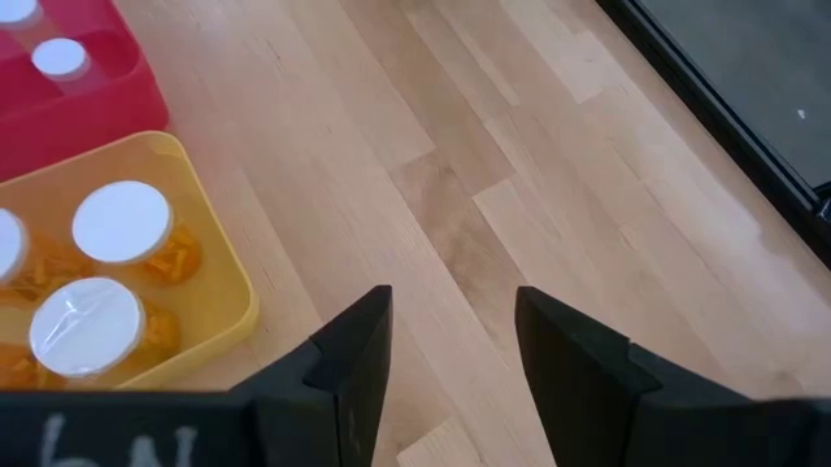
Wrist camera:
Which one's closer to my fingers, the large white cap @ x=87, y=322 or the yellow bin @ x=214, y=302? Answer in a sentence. From the fingertips, the nearer of the large white cap @ x=87, y=322 and the yellow bin is the large white cap.
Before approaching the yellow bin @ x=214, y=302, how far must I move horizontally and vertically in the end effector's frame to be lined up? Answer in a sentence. The sideways and vertical offset from the gripper's axis to the yellow bin @ x=214, y=302 is 13.9 cm to the left and 8.2 cm down.
